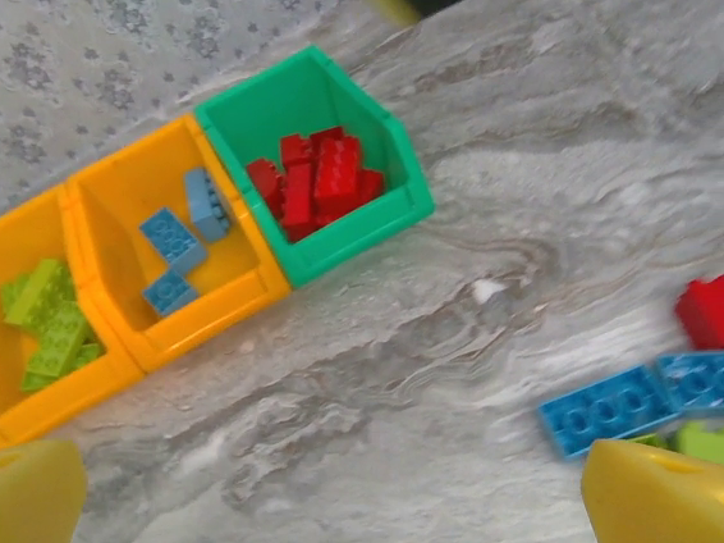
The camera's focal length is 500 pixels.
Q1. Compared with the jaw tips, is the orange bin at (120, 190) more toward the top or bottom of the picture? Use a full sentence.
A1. The orange bin at (120, 190) is nearer the top of the picture than the jaw tips.

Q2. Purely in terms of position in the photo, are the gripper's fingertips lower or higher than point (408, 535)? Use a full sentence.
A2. In the photo, the gripper's fingertips appear higher than point (408, 535).

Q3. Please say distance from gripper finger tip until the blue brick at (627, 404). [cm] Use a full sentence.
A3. The separation between the fingertips and the blue brick at (627, 404) measures 25.0 cm.

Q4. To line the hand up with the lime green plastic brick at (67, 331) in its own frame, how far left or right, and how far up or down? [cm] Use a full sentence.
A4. The sideways and vertical offset from the gripper's axis to the lime green plastic brick at (67, 331) is 20.7 cm to the left and 13.3 cm down.

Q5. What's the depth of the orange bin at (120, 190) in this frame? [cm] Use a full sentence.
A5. The orange bin at (120, 190) lies at roughly 43.5 cm from the camera.

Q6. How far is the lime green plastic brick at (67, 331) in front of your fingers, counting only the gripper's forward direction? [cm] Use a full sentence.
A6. Counting only the direction the gripper points, the lime green plastic brick at (67, 331) is ahead of the jaw tips by 26.5 cm.

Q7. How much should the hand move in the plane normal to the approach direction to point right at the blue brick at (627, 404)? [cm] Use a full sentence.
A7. The alignment correction needed for the blue brick at (627, 404) in the tool frame is 16.5 cm to the right and 11.0 cm down.

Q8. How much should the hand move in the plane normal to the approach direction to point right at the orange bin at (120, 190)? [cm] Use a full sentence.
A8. The alignment correction needed for the orange bin at (120, 190) in the gripper's own frame is 18.3 cm to the left and 4.5 cm down.

